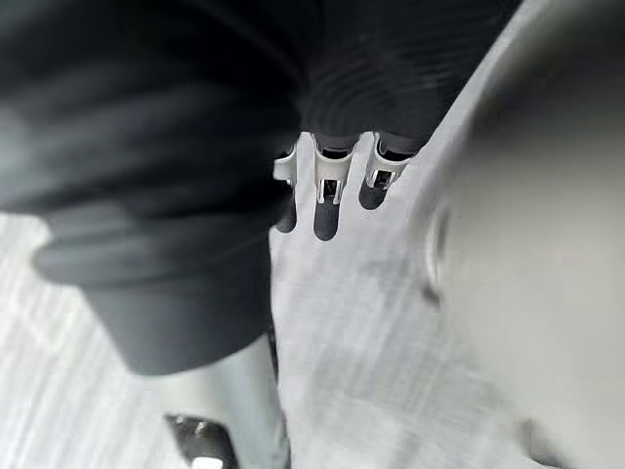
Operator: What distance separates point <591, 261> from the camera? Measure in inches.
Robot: 5
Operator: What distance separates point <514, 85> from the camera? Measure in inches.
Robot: 5
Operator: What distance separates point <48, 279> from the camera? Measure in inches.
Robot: 2
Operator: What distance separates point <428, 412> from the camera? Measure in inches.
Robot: 19
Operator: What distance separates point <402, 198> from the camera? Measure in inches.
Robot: 21
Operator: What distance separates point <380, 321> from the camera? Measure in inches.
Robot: 21
